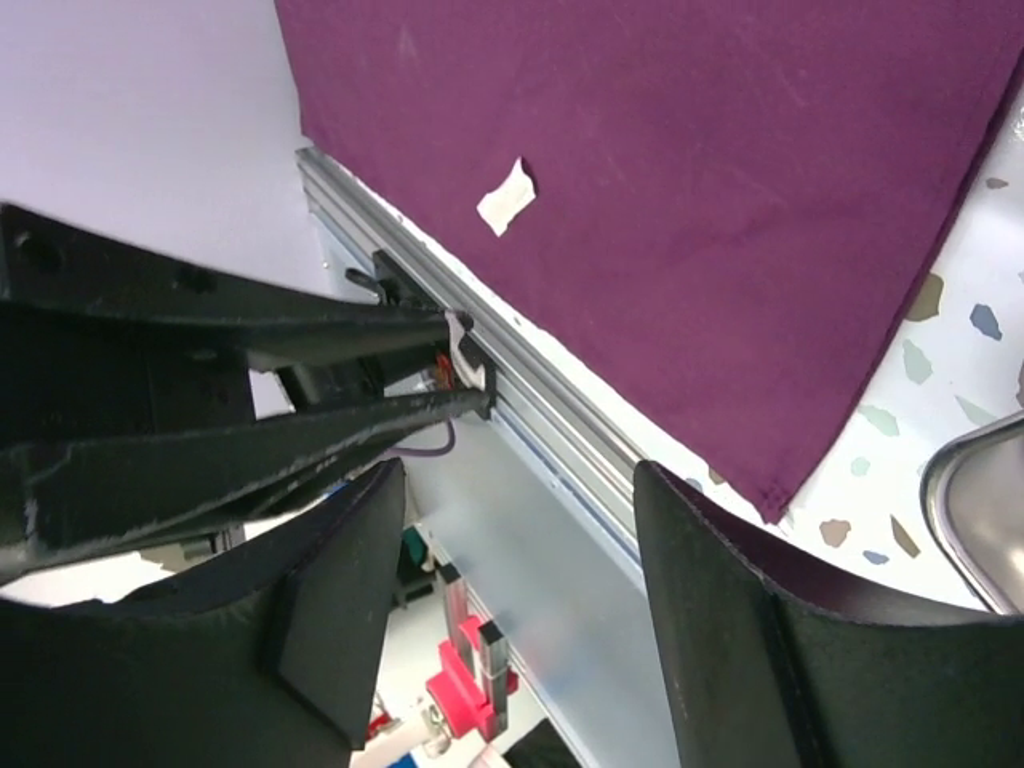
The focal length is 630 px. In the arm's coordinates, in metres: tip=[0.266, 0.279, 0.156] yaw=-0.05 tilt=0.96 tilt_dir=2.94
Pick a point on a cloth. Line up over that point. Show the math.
Cloth: pixel (748, 167)
Where the gripper would land: (867, 281)
Error right in the image ≈ -0.057 m
Error up in the image ≈ 0.019 m
Image right, in the arm's axes = (cos(yaw), sin(yaw)) = (cos(-0.05), sin(-0.05)) = (0.999, -0.050)
Image up, in the arm's axes = (-sin(yaw), cos(yaw)) = (0.050, 0.999)
Move = error right × image right + error up × image up = -0.057 × (0.999, -0.050) + 0.019 × (0.050, 0.999) = (-0.056, 0.022) m
Goal = tip + move = (0.266, 0.279) + (-0.056, 0.022) = (0.210, 0.301) m
Distance to move = √((-0.056)² + 0.022²) = 0.060 m
Lined up already (within 0.02 m)? 0.060 ≥ 0.02, so no
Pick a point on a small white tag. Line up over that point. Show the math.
Small white tag: pixel (503, 204)
Where the gripper would land: (867, 281)
Error right in the image ≈ -0.219 m
Error up in the image ≈ -0.060 m, ignoring height (the point only appears above the landing spot because of the viewpoint)
Image right, in the arm's axes = (cos(yaw), sin(yaw)) = (cos(-0.05), sin(-0.05)) = (0.999, -0.050)
Image up, in the arm's axes = (-sin(yaw), cos(yaw)) = (0.050, 0.999)
Move = error right × image right + error up × image up = -0.219 × (0.999, -0.050) + (-0.060) × (0.050, 0.999) = (-0.222, -0.049) m
Goal = tip + move = (0.266, 0.279) + (-0.222, -0.049) = (0.044, 0.230) m
Distance to move = √((-0.222)² + (-0.049)²) = 0.227 m
Lined up already (within 0.02 m)? 0.227 ≥ 0.02, so no
